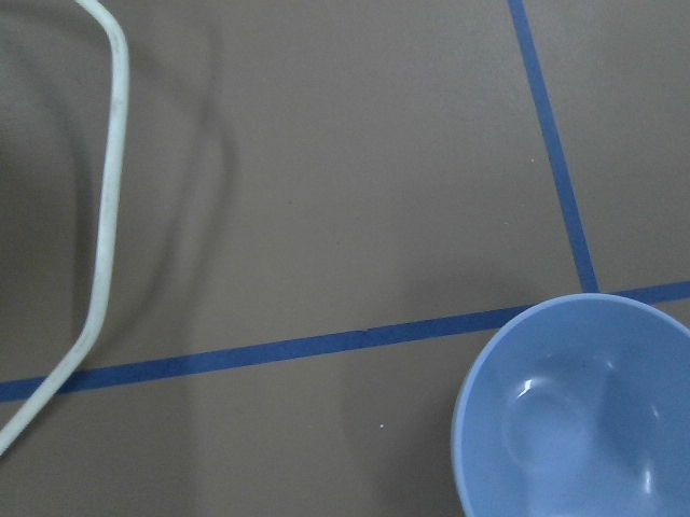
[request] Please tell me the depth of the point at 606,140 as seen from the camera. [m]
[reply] Approx. 0.318m
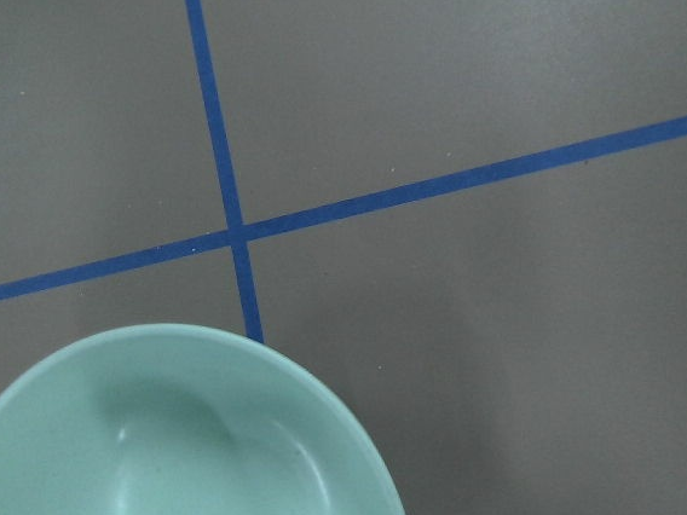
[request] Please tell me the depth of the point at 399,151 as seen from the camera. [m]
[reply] Approx. 0.305m
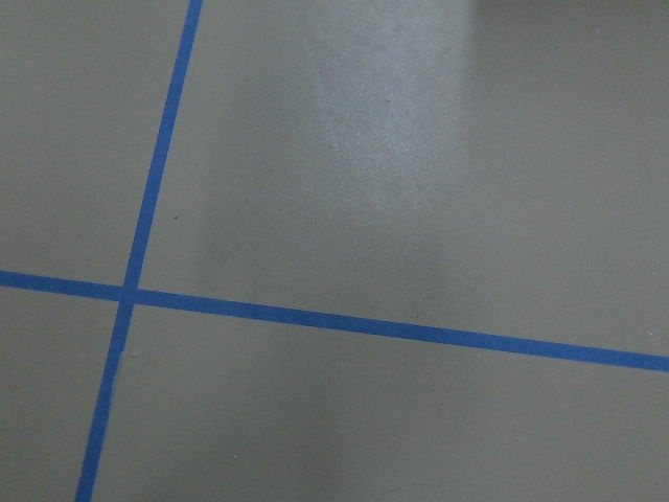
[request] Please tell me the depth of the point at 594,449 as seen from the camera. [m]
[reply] Approx. 0.315m
